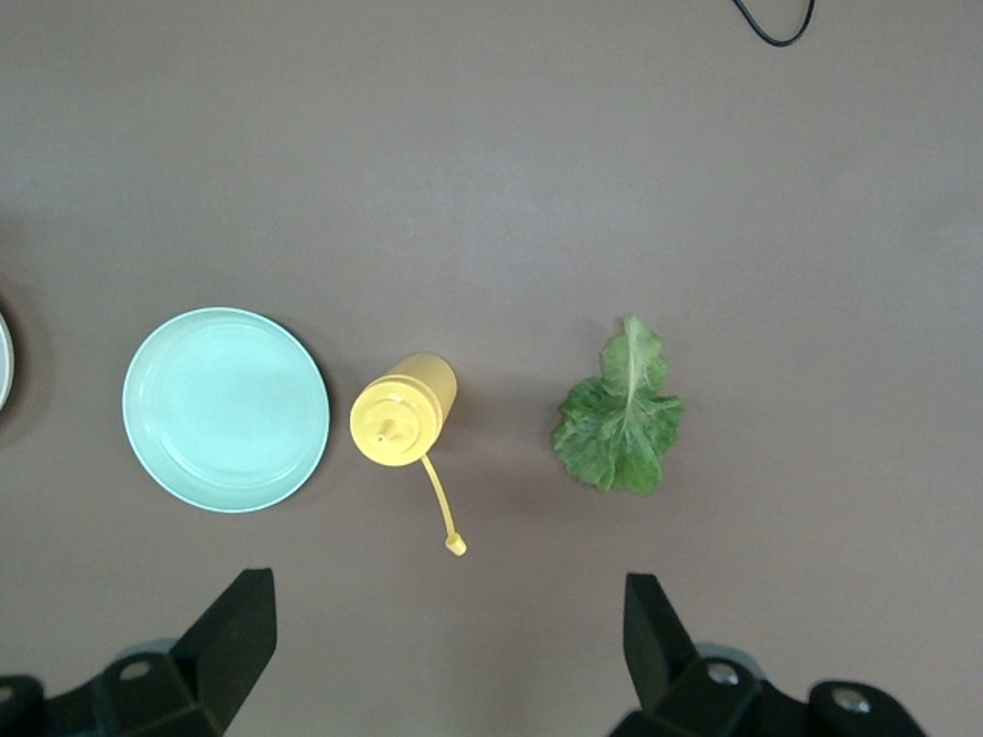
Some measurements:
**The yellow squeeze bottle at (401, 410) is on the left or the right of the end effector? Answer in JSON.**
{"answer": "left"}

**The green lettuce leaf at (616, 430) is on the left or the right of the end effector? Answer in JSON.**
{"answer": "right"}

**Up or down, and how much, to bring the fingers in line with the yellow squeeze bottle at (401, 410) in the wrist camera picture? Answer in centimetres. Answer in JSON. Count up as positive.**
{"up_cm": 0.5}

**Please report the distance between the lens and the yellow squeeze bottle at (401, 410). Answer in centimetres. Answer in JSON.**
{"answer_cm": 40.5}

